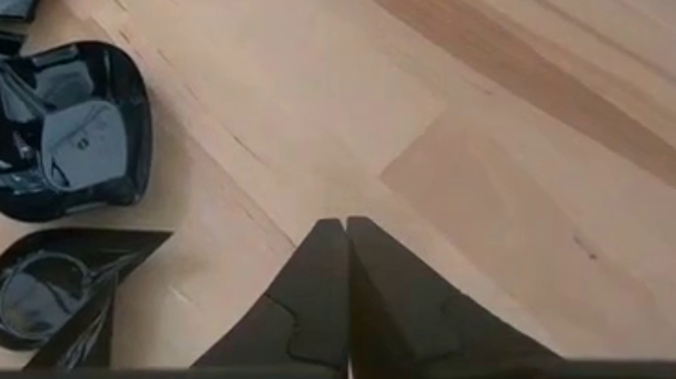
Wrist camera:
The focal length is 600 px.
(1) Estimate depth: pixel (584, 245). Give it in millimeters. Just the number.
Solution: 245
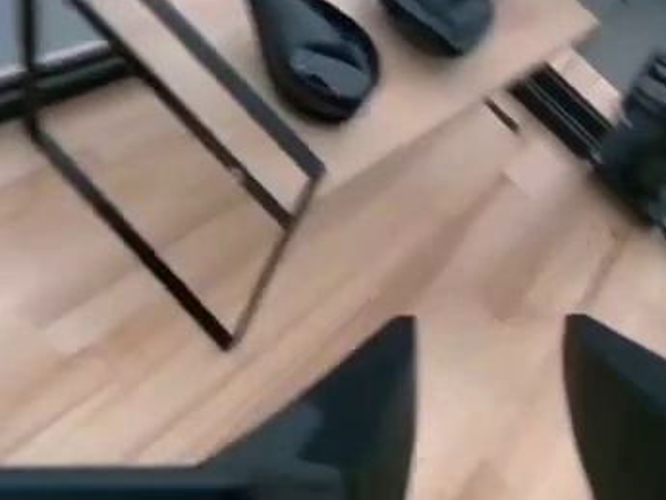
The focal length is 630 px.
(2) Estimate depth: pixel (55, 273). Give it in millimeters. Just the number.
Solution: 404
